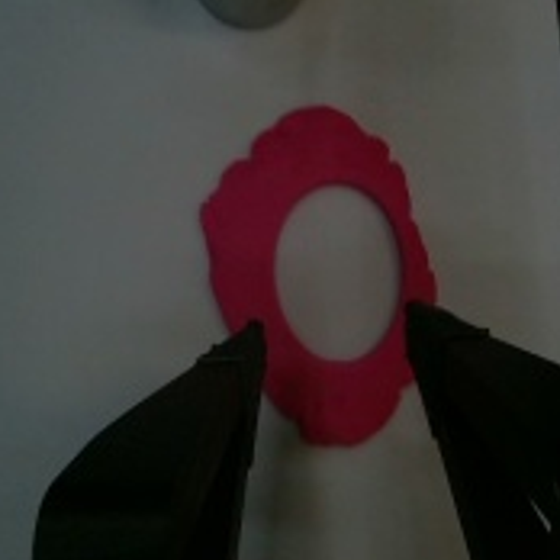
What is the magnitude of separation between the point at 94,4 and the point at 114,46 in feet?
0.071

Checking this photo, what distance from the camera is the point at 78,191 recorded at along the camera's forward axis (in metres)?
0.229

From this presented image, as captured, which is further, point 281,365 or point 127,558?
point 281,365

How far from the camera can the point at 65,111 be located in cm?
23.9

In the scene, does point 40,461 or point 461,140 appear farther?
point 461,140

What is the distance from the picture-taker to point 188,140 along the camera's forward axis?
0.794 ft

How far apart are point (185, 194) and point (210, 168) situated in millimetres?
16

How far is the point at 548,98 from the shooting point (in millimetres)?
280

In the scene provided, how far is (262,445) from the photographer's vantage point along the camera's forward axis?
0.205 meters

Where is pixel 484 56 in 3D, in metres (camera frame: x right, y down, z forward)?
(0.120, -0.098, 0.281)

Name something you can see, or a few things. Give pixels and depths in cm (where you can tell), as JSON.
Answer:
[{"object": "white cutting board", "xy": [43, 194], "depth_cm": 22.7}, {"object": "red dough ring", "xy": [262, 275]}]

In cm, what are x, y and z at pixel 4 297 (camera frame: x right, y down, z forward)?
(-11.1, 0.5, 21.4)

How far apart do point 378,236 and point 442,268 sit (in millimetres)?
34

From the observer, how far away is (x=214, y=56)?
0.845ft

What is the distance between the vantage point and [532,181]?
262 mm

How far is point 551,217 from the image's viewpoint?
0.257 meters

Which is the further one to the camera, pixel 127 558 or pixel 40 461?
pixel 40 461

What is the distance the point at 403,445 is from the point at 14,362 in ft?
0.524
